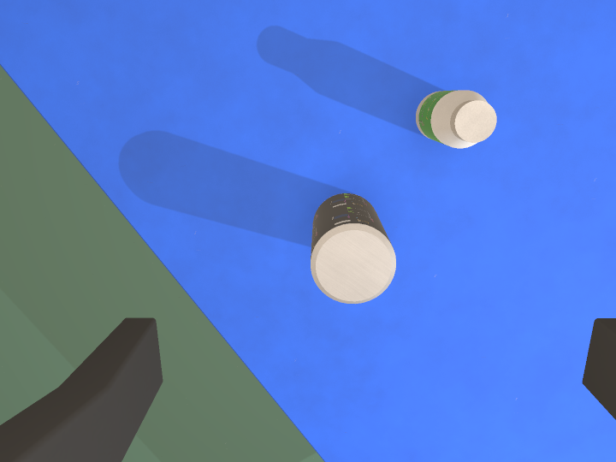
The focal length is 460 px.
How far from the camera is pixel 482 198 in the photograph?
0.460m

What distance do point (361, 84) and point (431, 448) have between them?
418 mm

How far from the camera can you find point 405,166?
0.454 metres

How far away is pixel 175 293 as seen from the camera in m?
1.334

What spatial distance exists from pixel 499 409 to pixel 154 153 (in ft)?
1.531

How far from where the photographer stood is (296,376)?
522 mm

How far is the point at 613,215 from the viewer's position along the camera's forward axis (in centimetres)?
46.2

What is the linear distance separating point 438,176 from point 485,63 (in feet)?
0.361

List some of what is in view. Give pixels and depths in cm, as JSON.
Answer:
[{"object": "can", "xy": [351, 250], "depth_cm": 35.1}, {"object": "bottle", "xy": [456, 118], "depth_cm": 33.7}]

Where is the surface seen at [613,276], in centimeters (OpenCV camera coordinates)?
(31.6, 4.7, 47.9)

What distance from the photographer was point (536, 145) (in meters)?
0.445

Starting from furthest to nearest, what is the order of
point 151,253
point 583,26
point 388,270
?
point 151,253 > point 583,26 > point 388,270

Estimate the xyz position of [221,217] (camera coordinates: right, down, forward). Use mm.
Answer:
(-88, -14, 473)

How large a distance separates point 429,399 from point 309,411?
0.449 feet

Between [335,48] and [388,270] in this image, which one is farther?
[335,48]

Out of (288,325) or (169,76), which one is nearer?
(169,76)

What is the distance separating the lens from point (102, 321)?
4.478ft

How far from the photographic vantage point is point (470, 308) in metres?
0.494
